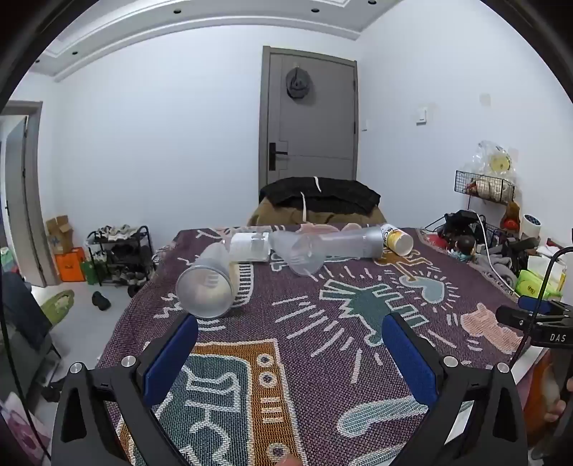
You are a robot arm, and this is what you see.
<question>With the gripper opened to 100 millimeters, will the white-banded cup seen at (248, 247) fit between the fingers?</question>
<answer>Yes</answer>
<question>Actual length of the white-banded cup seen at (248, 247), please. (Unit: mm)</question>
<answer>92</answer>
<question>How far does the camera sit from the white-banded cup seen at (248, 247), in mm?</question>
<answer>467</answer>
